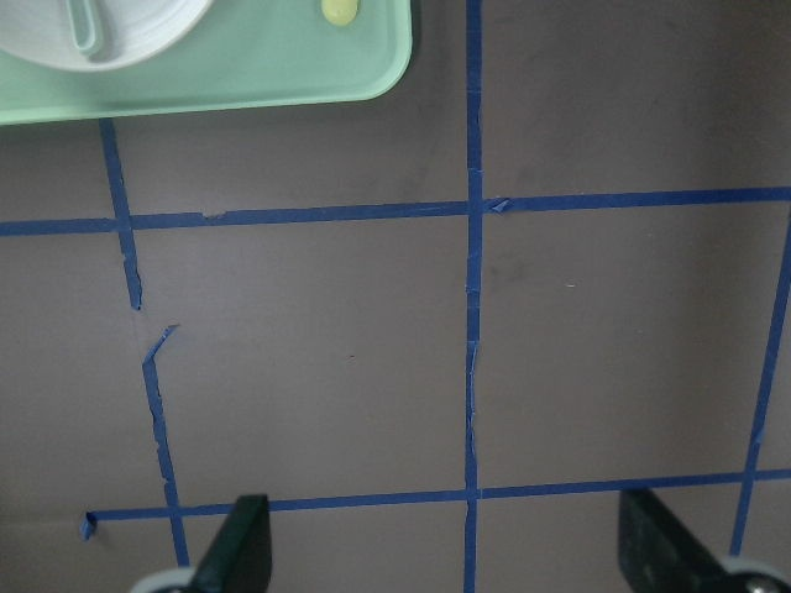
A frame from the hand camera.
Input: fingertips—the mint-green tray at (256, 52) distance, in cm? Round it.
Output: About 31 cm.
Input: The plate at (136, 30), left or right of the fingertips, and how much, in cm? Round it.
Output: About 18 cm to the left.
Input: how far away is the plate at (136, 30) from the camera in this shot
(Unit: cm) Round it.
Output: Maybe 35 cm.
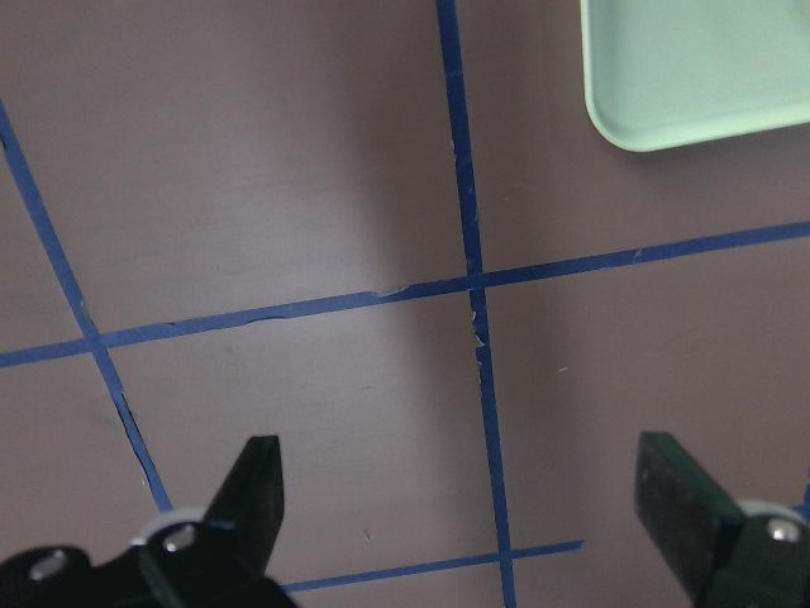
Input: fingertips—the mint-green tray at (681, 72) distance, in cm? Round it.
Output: About 26 cm.
